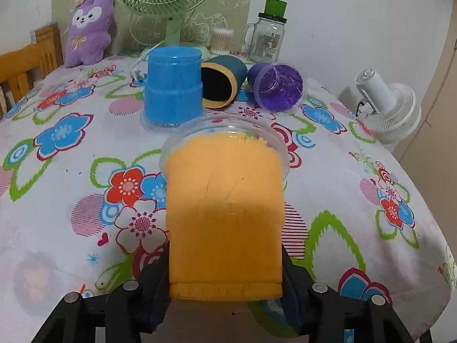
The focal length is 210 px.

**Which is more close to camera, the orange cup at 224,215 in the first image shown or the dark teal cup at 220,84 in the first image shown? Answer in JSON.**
{"value": "orange cup"}

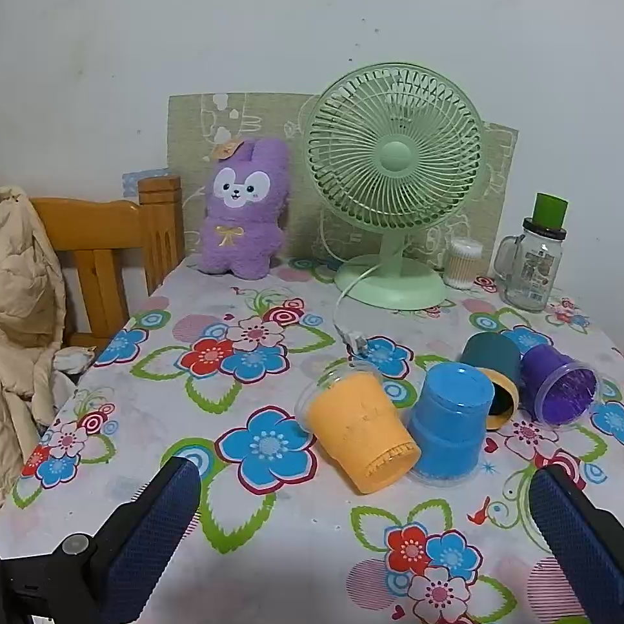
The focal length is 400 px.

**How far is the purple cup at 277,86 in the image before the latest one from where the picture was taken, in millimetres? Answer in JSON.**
{"value_mm": 289}

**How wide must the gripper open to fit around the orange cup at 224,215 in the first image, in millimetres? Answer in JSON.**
{"value_mm": 54}

